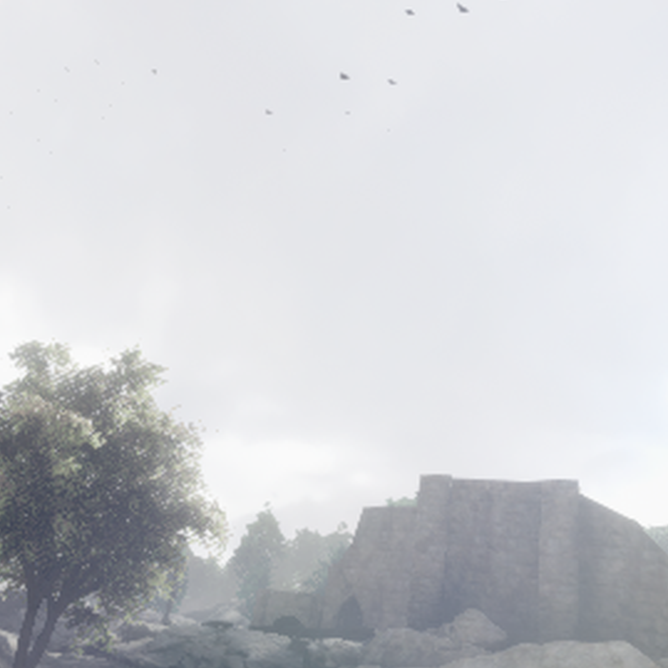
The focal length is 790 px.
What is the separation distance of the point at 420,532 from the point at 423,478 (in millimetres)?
2358

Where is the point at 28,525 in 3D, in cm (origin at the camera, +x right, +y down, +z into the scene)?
(-986, 630, 2384)

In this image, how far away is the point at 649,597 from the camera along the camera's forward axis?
3053 cm

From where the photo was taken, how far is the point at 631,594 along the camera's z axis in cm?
3073

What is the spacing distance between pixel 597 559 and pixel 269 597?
91.3 feet

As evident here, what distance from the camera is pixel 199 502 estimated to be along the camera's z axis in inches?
1146

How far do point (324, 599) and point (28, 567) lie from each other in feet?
95.9

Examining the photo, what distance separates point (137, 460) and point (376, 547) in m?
27.5

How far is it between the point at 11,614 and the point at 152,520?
2486 cm

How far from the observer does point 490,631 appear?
29088 mm

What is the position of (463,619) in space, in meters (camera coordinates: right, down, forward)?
(4.21, 10.45, 29.97)

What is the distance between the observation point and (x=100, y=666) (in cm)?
3186

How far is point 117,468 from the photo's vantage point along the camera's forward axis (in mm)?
25916

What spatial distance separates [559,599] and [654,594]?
2994 millimetres

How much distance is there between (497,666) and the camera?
26769 mm

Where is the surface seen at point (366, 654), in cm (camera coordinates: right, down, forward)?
(86, 1213, 3027)

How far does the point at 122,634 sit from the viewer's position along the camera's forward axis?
38.6m

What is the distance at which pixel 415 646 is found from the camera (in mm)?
29515
